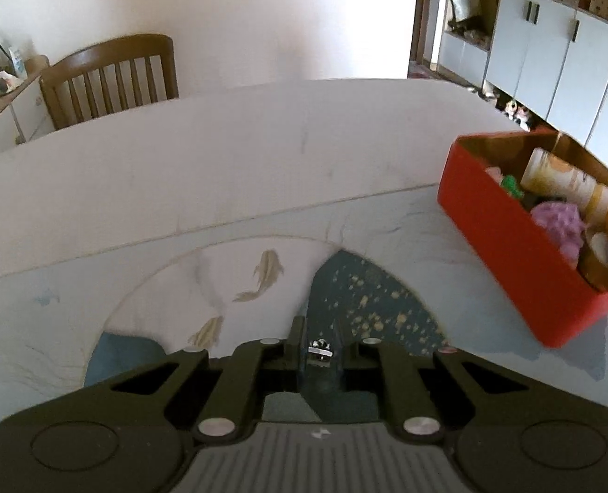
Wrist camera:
**Question:** Hey, which is nearer the camera, the spot at pixel (x=115, y=35) or the spot at pixel (x=315, y=230)?
**Answer:** The spot at pixel (x=315, y=230)

**Question:** Please report the distance between the lens and the spot at pixel (x=508, y=151). Report lengths in cm.
**Answer:** 30 cm

**Question:** Please verify whether the lens is less than 100 cm from the spot at pixel (x=434, y=16).
**Answer:** No

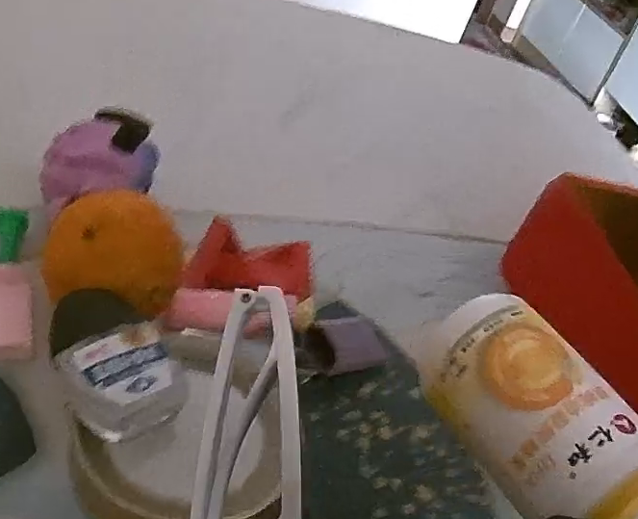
**Question:** Hey, which is nearer the camera, the spot at pixel (x=517, y=182) or the spot at pixel (x=90, y=229)?
**Answer:** The spot at pixel (x=90, y=229)

**Question:** Please report the distance between the lens and the spot at pixel (x=103, y=11). Report lengths in cm.
**Answer:** 47 cm

**Question:** Please verify whether the lens is less than 90 cm from the spot at pixel (x=496, y=194).
**Answer:** Yes

